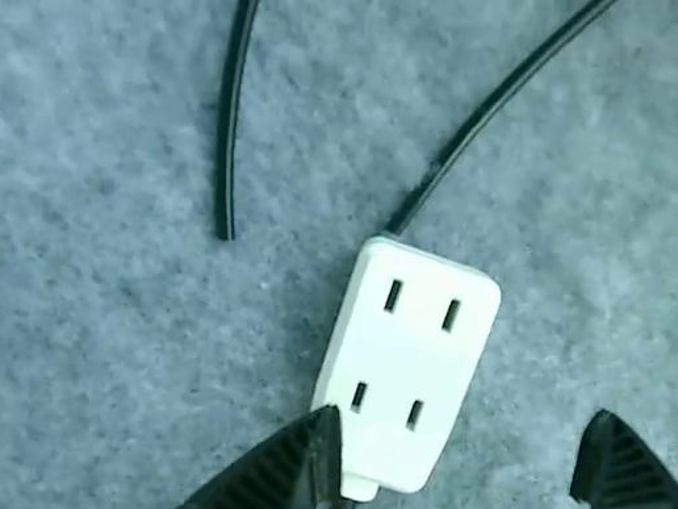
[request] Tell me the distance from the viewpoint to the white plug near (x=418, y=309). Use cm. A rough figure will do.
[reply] 12 cm.
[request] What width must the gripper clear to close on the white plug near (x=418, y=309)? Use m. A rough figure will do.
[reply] 0.03 m.
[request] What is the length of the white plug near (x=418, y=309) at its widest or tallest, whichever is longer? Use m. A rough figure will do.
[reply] 0.06 m.
